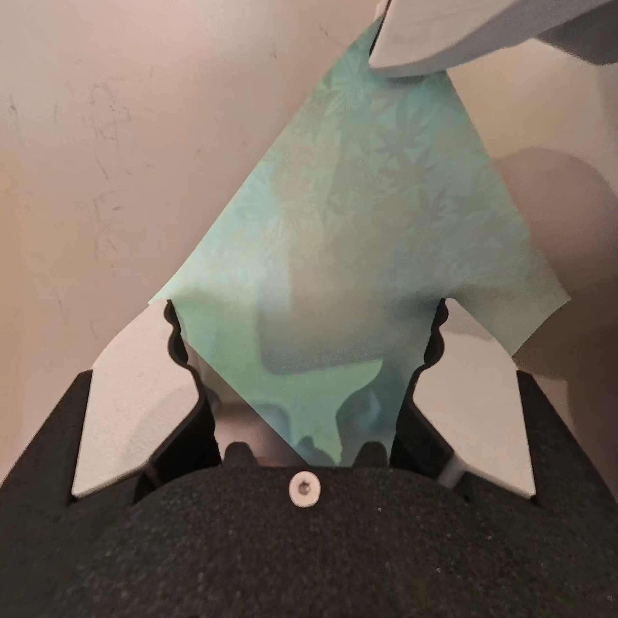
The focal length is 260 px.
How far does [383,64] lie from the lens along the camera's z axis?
70 mm

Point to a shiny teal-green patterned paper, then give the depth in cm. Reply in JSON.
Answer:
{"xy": [351, 200], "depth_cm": 10.7}

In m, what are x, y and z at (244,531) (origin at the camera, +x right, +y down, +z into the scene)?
(-0.011, 0.038, 0.044)

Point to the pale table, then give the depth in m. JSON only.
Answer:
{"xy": [100, 134], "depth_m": 0.140}

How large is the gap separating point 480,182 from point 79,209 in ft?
0.63

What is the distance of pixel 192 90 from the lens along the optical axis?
142 mm

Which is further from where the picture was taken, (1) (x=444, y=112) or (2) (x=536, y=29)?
(1) (x=444, y=112)

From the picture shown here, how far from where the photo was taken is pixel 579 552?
45 millimetres

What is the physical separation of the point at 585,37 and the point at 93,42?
0.714 feet

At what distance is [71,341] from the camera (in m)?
0.13

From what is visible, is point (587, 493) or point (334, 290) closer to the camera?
point (587, 493)

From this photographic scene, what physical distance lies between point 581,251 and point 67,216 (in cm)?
27.3

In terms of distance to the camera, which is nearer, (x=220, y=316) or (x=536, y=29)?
(x=536, y=29)

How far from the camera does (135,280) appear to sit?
135 millimetres

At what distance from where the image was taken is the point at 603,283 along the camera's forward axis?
0.14m

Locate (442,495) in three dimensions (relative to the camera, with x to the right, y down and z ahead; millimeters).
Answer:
(25, 35, 48)

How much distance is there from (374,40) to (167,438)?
0.381 ft

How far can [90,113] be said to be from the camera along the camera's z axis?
140 millimetres

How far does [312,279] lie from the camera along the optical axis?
0.13 meters
